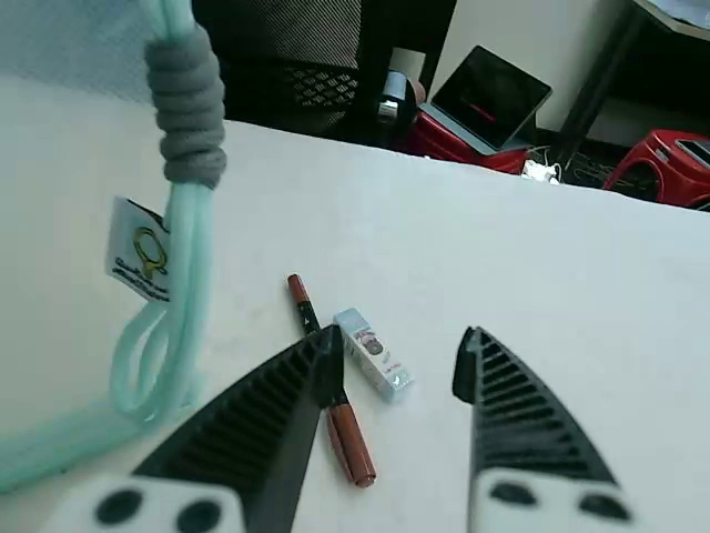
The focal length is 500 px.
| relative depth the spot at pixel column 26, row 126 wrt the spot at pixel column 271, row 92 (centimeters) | -29.8 |
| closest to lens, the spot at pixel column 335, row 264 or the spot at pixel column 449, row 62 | spot at pixel column 335, row 264 |
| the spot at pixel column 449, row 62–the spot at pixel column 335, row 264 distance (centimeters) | 160.9 |
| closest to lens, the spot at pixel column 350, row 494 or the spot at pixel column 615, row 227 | spot at pixel column 350, row 494 |
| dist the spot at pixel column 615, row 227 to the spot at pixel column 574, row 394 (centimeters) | 23.4 |
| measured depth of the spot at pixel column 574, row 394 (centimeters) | 32.5 |
